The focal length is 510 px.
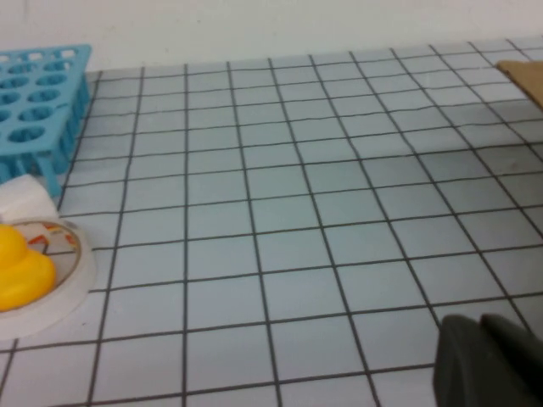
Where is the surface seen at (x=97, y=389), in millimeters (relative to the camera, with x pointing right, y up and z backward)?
(-87, -94, -269)

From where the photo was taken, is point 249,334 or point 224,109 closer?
point 249,334

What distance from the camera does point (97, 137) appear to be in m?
0.462

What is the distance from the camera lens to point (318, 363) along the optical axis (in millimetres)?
279

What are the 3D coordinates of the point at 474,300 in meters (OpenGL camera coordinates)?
(0.126, -0.054, -0.310)

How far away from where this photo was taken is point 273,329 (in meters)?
0.296

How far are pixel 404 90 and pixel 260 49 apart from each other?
6.72 inches

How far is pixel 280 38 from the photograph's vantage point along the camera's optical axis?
579 millimetres

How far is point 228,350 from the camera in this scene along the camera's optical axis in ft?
0.939

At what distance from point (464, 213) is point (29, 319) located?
294 millimetres

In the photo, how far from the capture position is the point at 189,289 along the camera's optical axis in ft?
1.054

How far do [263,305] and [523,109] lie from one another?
0.335m

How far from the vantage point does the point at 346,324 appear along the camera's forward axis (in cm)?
29.8

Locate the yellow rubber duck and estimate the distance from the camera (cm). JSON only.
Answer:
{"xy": [19, 270], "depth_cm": 30.1}

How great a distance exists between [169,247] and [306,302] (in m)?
0.104

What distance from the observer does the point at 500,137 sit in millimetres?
449

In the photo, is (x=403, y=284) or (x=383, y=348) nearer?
(x=383, y=348)

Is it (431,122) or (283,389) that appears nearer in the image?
(283,389)
